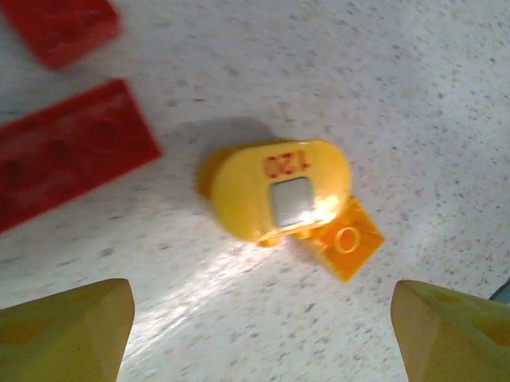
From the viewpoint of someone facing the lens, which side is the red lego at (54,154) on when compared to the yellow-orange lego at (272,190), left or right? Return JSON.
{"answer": "right"}
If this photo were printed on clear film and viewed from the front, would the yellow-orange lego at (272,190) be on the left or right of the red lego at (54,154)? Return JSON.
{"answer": "right"}
